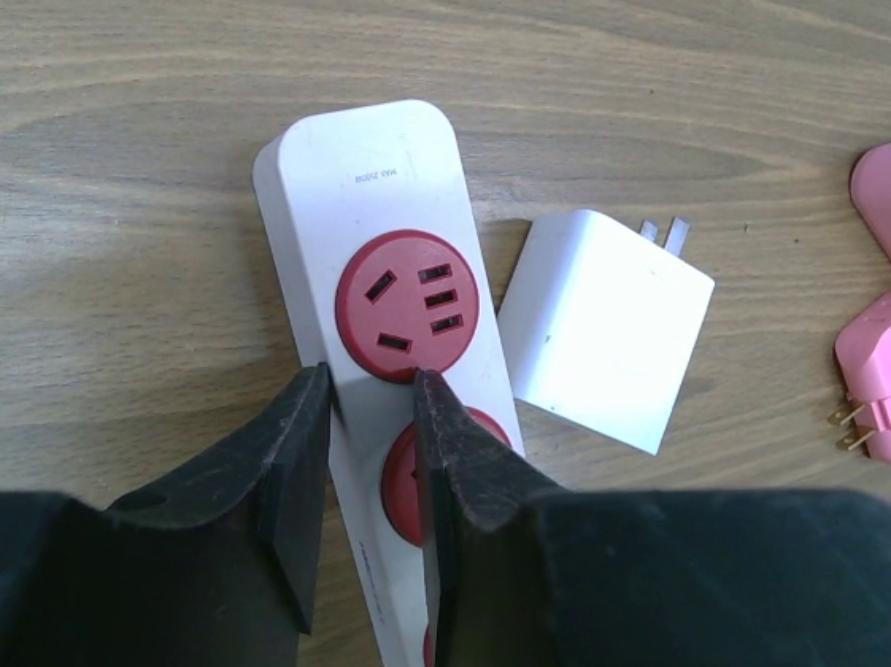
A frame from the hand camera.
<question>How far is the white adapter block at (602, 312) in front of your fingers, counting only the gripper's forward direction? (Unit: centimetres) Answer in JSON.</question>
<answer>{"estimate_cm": 2.5}</answer>
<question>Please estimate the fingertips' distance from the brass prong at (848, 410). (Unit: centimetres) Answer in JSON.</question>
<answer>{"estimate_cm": 21.9}</answer>
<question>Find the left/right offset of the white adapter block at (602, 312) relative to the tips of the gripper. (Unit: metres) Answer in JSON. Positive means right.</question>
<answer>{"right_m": 0.062}</answer>
